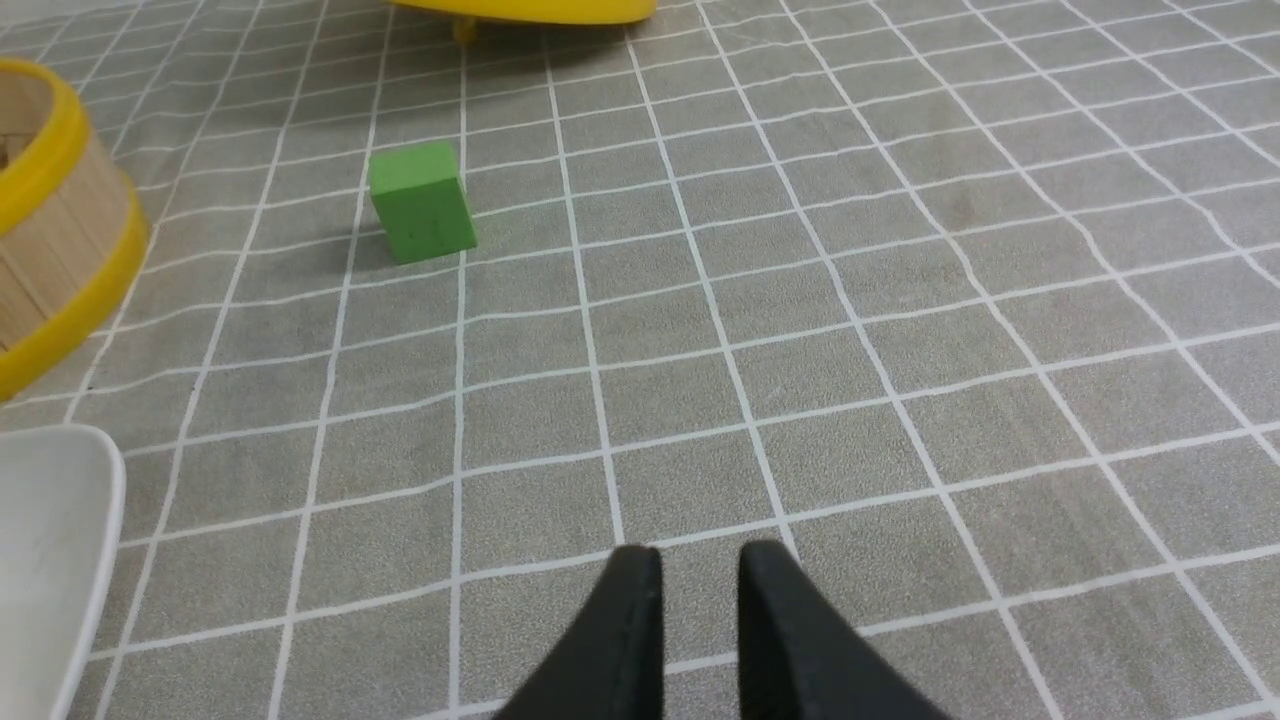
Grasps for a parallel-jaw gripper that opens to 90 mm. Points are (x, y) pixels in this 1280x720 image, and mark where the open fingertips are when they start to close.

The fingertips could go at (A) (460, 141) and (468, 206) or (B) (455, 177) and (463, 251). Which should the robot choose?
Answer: B

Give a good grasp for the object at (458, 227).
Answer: [[365, 232], [494, 204]]

